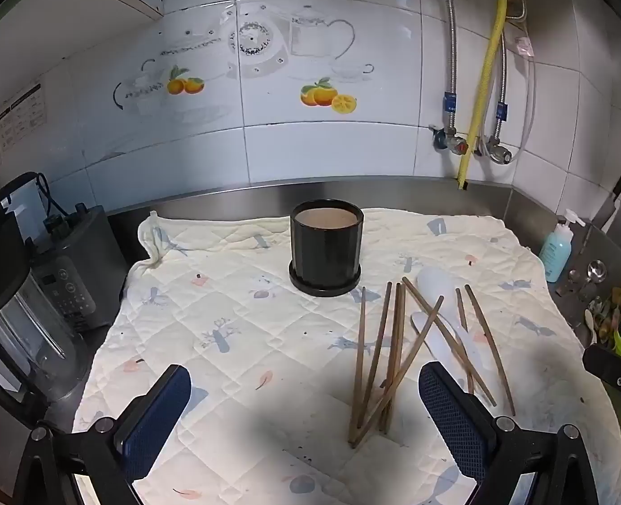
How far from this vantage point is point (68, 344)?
0.273 meters

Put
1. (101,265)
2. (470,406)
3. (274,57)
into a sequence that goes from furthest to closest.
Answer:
(274,57)
(101,265)
(470,406)

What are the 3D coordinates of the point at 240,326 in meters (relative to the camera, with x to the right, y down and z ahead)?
(-0.094, 0.097, 0.351)

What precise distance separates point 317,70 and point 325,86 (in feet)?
0.108

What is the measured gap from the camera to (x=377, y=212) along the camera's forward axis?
53.3cm

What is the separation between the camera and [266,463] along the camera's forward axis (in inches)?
7.95

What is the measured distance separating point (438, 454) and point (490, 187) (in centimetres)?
58.9

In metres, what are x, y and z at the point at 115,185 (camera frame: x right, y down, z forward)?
(-0.373, -0.142, 0.430)

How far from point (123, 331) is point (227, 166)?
328 millimetres

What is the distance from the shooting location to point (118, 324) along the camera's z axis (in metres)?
0.344

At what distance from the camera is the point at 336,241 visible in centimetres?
35.5

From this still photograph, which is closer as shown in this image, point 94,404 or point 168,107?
point 94,404

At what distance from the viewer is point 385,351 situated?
31.4 cm

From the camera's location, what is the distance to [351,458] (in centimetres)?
20.6

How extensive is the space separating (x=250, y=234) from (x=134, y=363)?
30.3cm

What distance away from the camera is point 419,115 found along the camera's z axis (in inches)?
18.34

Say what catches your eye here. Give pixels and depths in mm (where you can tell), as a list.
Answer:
- quilted cloth [231,332]: 341 mm
- black round utensil holder [325,247]: 358 mm
- blender [11,296]
- white spoon [436,285]: 415 mm
- white flat scoop [438,339]: 314 mm
- grey appliance [74,269]: 281 mm

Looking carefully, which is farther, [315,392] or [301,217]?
[301,217]
